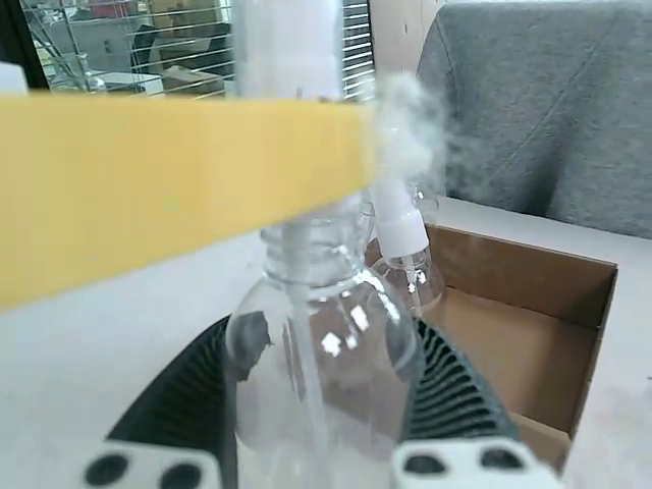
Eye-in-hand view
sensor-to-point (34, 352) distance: 0.376 m.
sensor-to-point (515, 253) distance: 0.369 m.
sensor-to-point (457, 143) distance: 0.549 m.
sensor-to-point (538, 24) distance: 0.444 m.
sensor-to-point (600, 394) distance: 0.299 m.
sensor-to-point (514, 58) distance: 0.469 m.
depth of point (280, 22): 0.085 m.
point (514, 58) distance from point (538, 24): 0.036 m.
